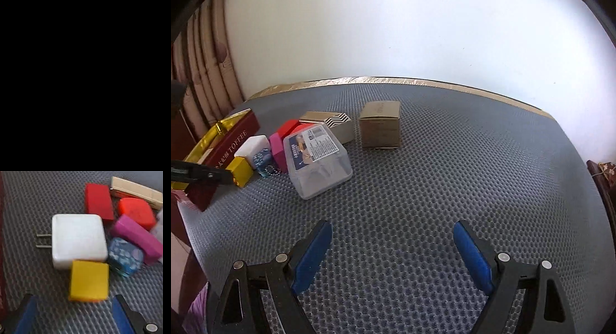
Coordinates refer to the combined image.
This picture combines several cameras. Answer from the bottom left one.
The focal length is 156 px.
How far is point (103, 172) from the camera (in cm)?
24.5
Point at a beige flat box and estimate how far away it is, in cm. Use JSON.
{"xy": [138, 194], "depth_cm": 19.7}
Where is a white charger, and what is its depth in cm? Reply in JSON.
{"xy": [78, 240], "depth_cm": 14.4}
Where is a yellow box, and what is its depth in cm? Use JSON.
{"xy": [89, 280], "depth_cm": 13.0}
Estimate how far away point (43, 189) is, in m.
0.21
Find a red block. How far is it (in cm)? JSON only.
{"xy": [98, 201], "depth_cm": 18.8}
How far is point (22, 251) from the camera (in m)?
0.17
